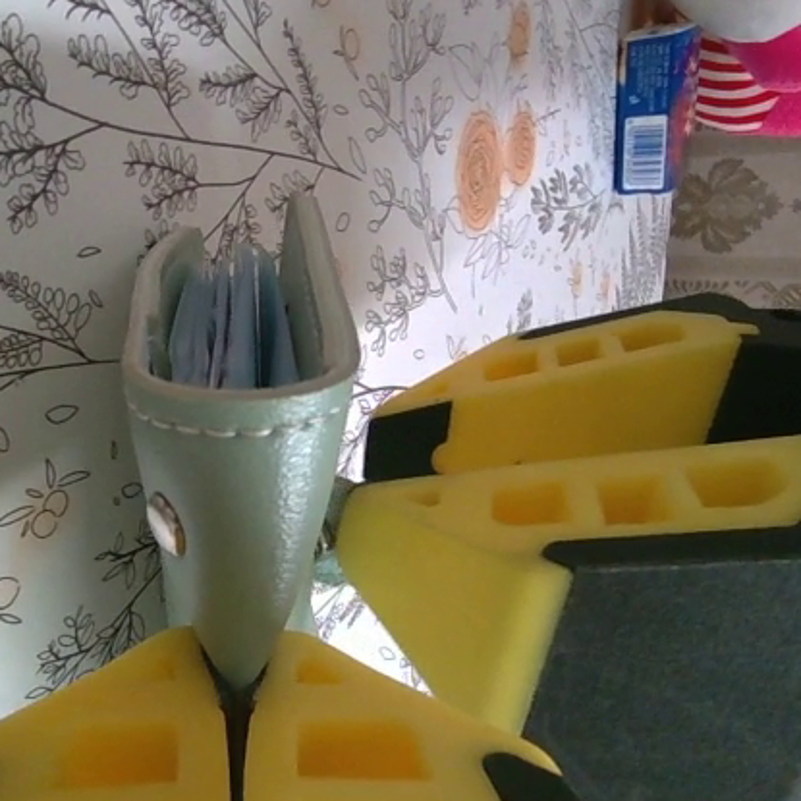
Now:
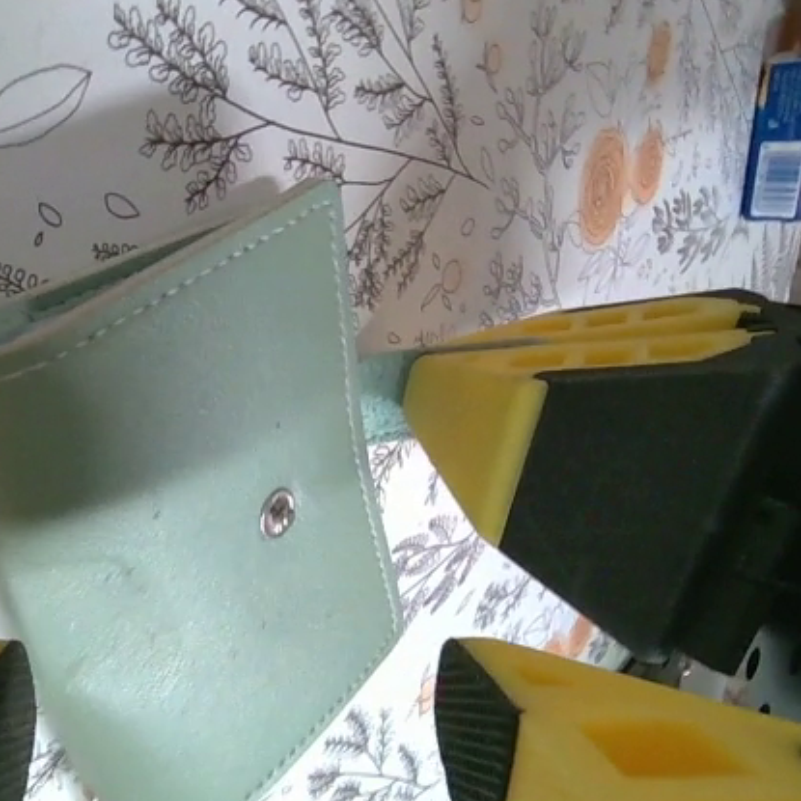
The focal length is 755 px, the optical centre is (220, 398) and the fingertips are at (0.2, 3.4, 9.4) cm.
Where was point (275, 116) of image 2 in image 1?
[107, 117]
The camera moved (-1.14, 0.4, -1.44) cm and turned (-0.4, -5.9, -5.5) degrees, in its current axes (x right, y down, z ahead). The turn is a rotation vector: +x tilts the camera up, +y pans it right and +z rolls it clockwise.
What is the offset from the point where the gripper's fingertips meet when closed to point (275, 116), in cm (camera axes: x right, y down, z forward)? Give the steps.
Match in image 1: (107, 117)
Lens distortion: small
Corrected for the turn = (107, 117) rotated by (0.4, 5.9, 5.5) degrees = (213, 108)
Parallax in x = 213 - 275 = -62 px
Pixels from centre = 213 - 220 = -7 px
Depth = (focal length × move right - pixels from centre × move ahead) / parallax = (755 × (-1.14) - (-7) × (-1.44)) / (-62) = (-860.7 - 10.08) / (-62) = -870.78 / (-62) = 14.0 cm
Right of the camera = (x - centre x) × depth / focal length = (275 - 220) × 14.0 / 755 = 1.0 cm
Down from the camera = (y - centre y) × depth / focal length = (116 - 398) × 14.0 / 755 = -5.2 cm
Offset = (right, down, depth) - fingertips = (1.0, -5.2, 14.0) - (0.2, 3.4, 9.4) = (0.8, -8.6, 4.6) cm
Would closing now pinch that exact spot? no
